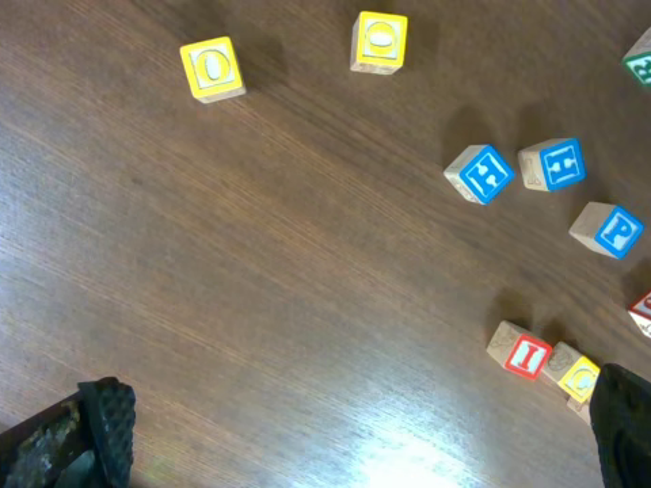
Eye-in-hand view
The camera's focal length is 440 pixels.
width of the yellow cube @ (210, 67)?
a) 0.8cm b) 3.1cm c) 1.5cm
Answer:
b
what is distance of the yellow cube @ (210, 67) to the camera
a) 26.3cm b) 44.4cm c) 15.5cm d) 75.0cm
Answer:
a
